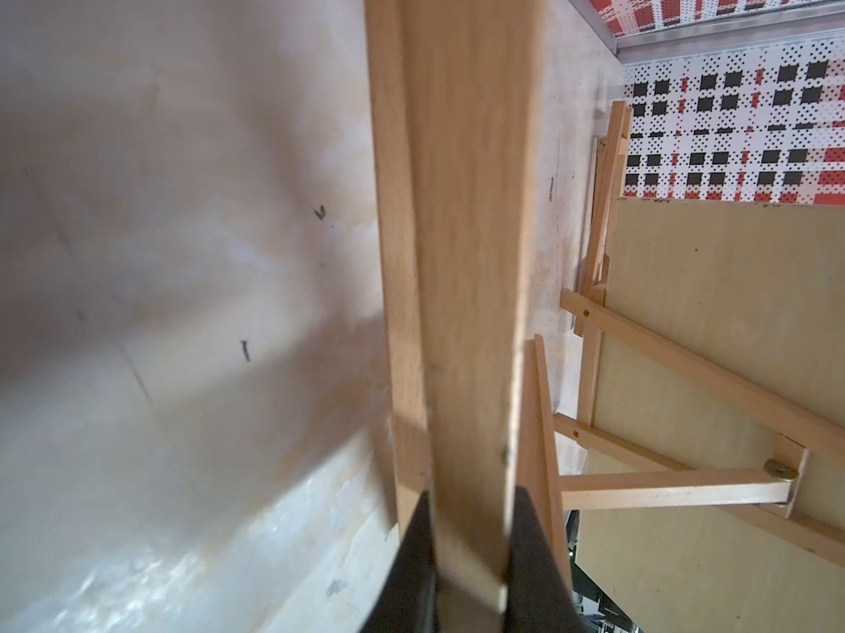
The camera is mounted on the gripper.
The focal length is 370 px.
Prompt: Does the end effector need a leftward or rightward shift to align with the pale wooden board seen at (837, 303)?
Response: right

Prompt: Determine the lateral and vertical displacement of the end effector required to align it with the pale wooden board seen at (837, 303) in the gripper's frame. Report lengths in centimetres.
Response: 25.6 cm to the right, 2.9 cm down

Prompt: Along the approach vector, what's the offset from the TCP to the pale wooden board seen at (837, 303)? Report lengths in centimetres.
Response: 16.6 cm

